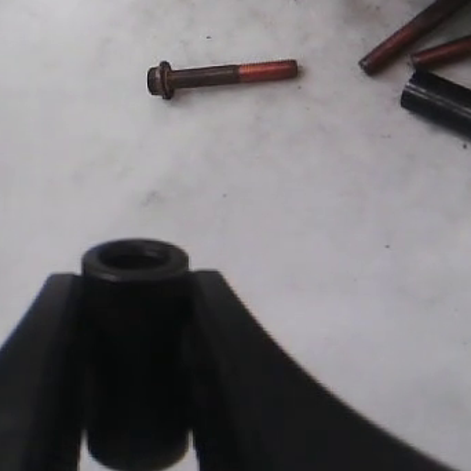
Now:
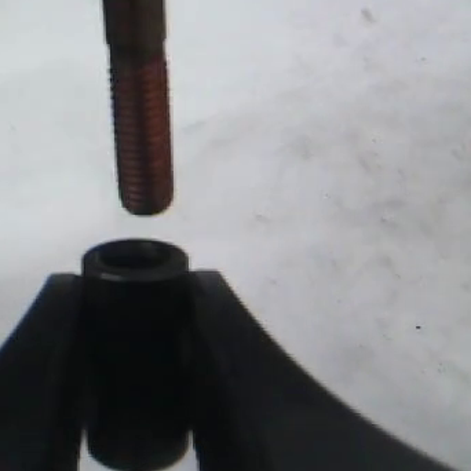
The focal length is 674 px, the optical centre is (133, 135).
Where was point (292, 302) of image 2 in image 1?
[123, 50]
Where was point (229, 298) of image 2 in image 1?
on the gripper
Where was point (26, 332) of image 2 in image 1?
on the gripper
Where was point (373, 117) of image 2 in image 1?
out of view
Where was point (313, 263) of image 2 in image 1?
[133, 17]
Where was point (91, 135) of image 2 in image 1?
out of view
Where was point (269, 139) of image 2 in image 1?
out of view
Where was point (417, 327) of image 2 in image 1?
[209, 37]
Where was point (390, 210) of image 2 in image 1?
out of view
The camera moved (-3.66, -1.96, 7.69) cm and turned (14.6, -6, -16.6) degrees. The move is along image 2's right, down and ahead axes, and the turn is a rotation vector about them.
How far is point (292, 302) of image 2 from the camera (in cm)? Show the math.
Same point in image 1: (123, 50)
Lens distortion: small
With the camera's turn undone = (123, 50) rotated by (-14.6, 6, 16.6) degrees = (193, 231)
Disparity in x = 193 - 292 = -99 px
Pixels from centre = 193 - 133 = 60 px
Depth = (focal length * move right - pixels from centre * move ahead) / disparity = (674 * (-3.66) - 60 * 7.69) / (-99) = (-2466.84 - 461.4) / (-99) = -2928.24 / (-99) = 29.6 cm
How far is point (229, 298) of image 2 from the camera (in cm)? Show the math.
Same point in image 1: it moves with the camera, so can't triangulate
Depth by eye ≈ 10.5 cm
